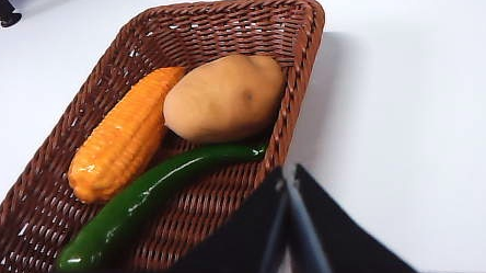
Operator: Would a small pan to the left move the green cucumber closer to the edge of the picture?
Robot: no
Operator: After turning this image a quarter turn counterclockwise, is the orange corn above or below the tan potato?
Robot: below
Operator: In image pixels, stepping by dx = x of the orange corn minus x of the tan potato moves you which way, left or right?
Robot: left
